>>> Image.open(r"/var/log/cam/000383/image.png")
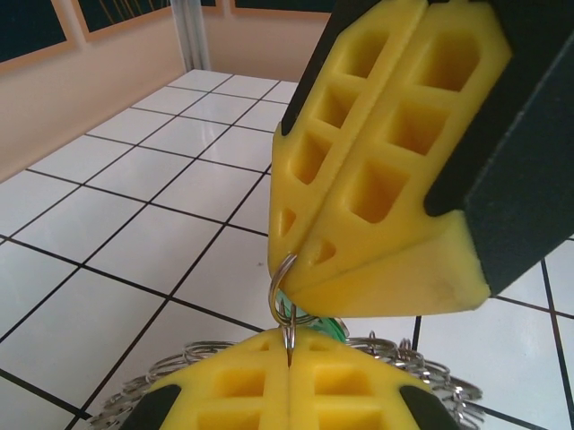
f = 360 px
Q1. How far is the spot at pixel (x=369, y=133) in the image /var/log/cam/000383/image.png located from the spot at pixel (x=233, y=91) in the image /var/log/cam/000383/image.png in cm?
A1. 61.6 cm

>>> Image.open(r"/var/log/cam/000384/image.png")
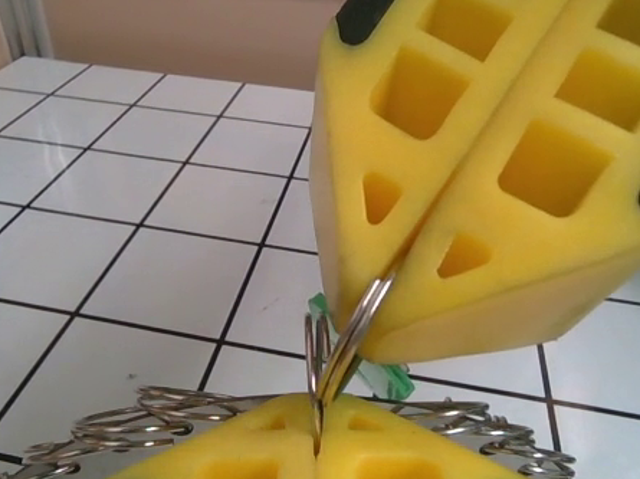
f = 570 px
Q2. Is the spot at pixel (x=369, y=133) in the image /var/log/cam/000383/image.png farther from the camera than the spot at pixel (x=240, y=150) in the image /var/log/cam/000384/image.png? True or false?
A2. false

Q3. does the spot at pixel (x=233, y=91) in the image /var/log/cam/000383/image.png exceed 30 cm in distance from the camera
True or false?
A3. true

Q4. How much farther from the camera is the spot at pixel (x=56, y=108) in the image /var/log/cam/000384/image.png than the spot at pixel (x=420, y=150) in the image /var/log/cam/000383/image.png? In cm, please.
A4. 53.3 cm

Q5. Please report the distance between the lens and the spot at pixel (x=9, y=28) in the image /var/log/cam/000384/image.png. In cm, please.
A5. 72.0 cm

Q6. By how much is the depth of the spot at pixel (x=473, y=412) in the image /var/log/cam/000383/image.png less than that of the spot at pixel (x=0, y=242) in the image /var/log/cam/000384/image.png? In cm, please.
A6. 19.5 cm

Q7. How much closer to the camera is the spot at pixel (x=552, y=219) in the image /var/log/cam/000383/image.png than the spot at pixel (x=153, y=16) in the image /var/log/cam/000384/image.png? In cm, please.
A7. 63.7 cm

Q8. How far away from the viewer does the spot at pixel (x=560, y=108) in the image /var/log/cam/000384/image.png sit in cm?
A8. 7.0 cm

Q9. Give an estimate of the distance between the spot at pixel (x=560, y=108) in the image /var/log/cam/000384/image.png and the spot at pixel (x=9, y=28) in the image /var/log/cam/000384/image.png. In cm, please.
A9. 82.5 cm

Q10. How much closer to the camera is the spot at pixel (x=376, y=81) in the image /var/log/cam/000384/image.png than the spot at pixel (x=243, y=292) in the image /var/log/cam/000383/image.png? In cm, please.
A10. 23.2 cm

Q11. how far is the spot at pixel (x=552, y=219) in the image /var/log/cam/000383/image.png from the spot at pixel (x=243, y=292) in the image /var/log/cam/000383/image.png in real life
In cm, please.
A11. 26.1 cm

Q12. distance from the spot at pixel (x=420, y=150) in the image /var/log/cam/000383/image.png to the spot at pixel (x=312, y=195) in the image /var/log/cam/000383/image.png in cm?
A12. 2.2 cm

